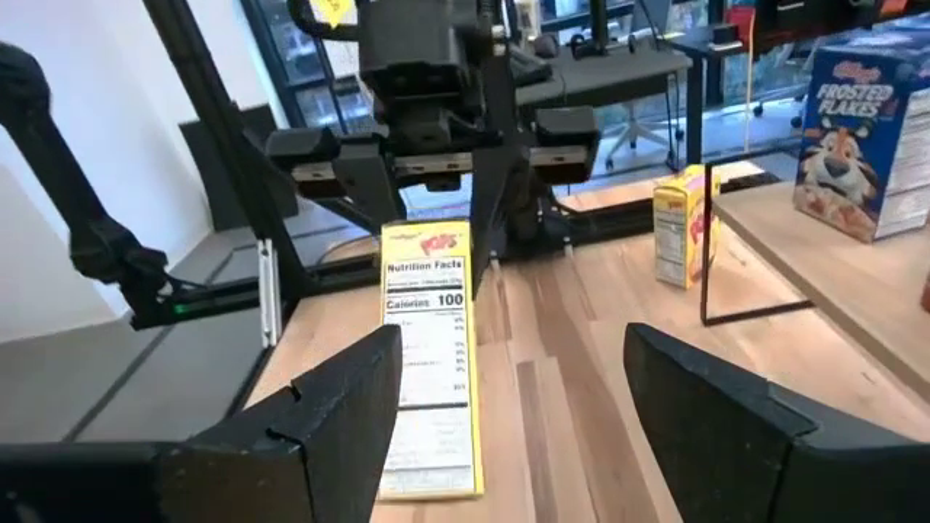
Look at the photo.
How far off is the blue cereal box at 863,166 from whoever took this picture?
I'd estimate 30.7 cm.
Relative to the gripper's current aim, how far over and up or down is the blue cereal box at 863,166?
24.6 cm right and 0.8 cm up to line up with the blue cereal box at 863,166.
